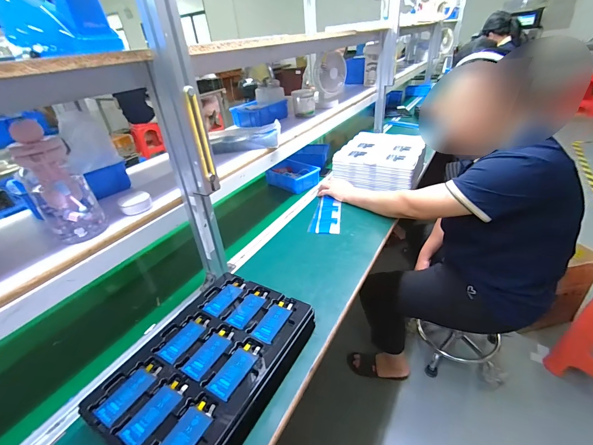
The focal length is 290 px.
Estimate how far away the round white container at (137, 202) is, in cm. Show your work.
Opposite edges: (119, 209), (151, 197)
True span: about 6.6 cm
Span in the image = sqrt((151 - 119)^2 + (209 - 197)^2) = 34 px
Depth = focal length * true span / span in the image = 290 * 6.6 / 34 = 56.3 cm
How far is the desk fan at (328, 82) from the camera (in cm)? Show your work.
Opposite edges: (329, 51), (329, 108)
True span: about 23.1 cm
Span in the image = 108 - 51 = 57 px
Depth = focal length * true span / span in the image = 290 * 23.1 / 57 = 117.5 cm
